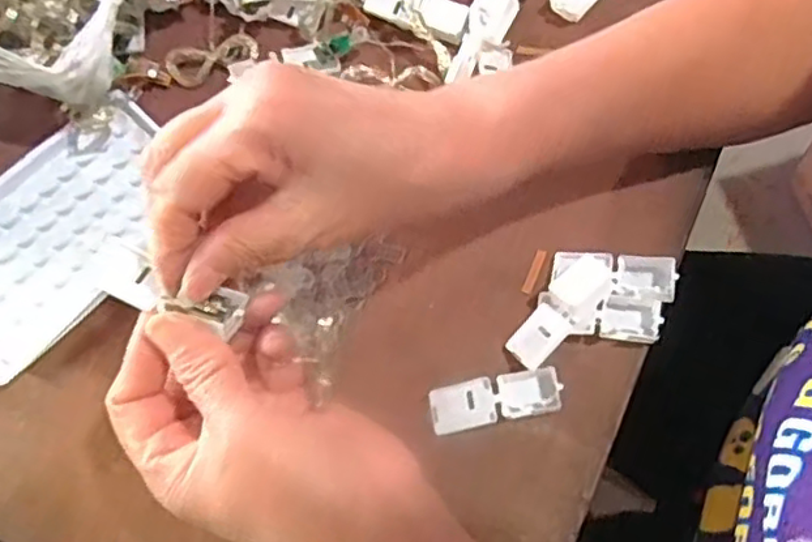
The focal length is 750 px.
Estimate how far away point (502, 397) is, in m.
0.319
